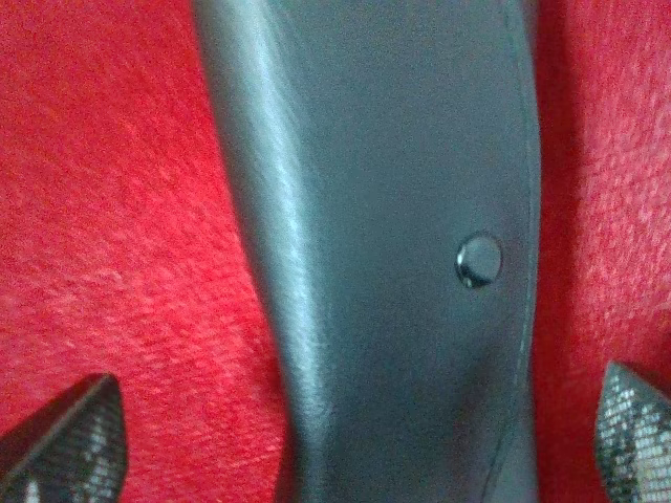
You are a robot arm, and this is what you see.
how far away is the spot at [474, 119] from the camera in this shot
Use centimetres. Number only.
11.6
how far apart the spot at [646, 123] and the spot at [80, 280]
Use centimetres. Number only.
14.0
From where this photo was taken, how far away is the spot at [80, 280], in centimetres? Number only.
16.1
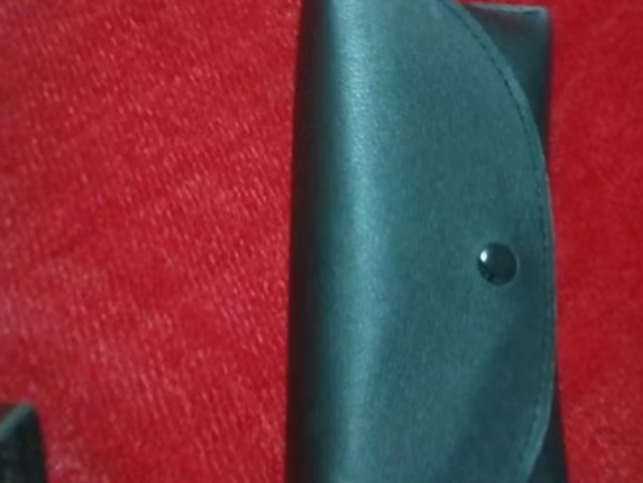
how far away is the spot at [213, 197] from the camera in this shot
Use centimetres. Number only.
26.3
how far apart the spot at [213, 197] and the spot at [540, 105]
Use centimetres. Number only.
9.3
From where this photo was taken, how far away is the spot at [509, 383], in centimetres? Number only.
21.7
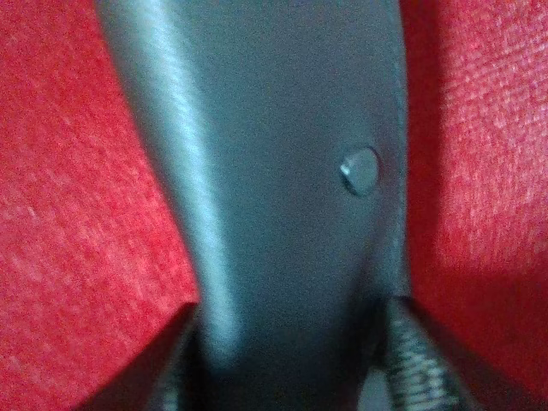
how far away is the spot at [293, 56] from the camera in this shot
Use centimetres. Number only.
8.8
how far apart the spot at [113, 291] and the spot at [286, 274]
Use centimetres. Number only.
7.3
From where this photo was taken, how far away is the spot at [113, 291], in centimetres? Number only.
15.0
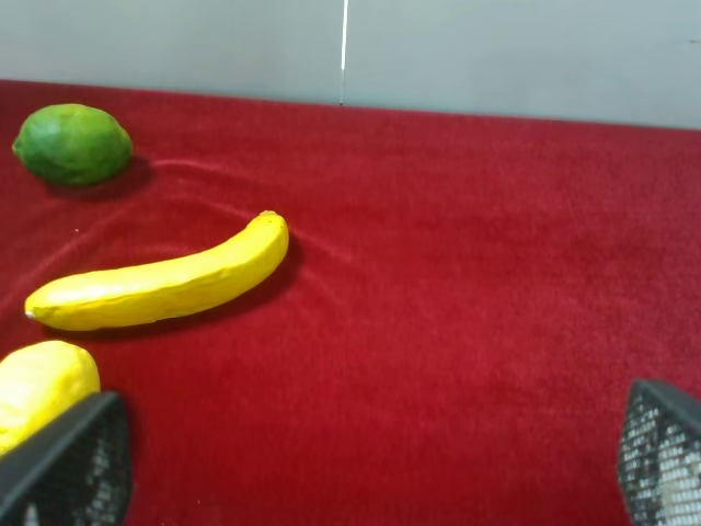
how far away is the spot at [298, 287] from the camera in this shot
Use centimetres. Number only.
49.3
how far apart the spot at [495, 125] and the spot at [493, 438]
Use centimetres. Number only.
34.9
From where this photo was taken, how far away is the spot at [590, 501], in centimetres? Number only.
38.9
